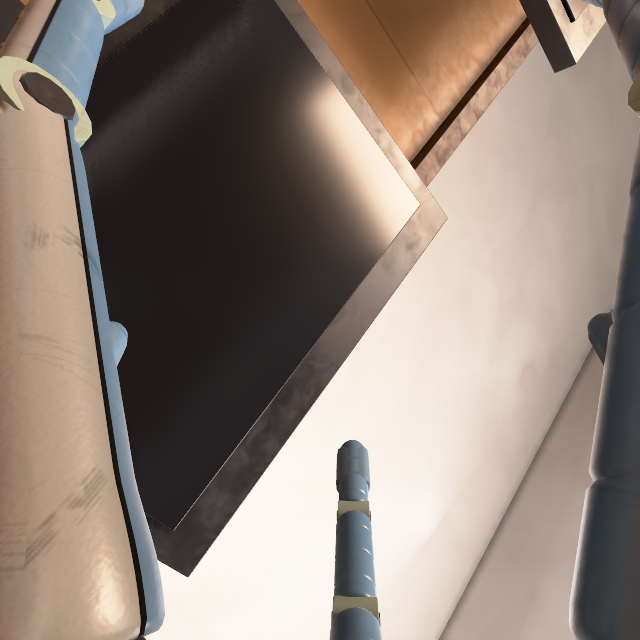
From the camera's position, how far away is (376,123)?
0.596 m

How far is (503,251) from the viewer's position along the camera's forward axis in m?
2.042

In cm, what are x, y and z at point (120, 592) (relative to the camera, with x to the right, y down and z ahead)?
(-1.6, 2.2, 3.9)

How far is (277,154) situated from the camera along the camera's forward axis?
521 mm

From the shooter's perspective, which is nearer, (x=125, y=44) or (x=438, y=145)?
(x=125, y=44)

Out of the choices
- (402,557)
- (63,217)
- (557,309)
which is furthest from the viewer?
(557,309)

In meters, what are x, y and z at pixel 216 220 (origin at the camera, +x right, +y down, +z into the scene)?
(-0.104, -0.100, 0.490)

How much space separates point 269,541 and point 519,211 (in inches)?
64.60

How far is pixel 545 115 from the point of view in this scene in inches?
84.44

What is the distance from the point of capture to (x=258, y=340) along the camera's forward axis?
1.706ft

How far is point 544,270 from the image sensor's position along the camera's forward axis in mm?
2194

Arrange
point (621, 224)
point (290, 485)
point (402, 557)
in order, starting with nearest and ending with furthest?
point (290, 485) < point (402, 557) < point (621, 224)

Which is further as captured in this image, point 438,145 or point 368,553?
point 438,145

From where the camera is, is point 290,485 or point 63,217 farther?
point 290,485

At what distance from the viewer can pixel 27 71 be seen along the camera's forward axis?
67 mm

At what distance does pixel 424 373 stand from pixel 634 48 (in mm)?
1817

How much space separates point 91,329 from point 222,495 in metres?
0.505

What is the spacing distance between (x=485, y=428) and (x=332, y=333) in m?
1.668

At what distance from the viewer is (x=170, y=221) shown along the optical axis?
46.6cm

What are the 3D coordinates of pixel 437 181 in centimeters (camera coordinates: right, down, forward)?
(44.2, -52.1, 182.7)

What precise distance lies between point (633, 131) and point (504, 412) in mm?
1674

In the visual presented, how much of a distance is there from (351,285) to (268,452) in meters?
0.215

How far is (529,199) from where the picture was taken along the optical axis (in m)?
2.115
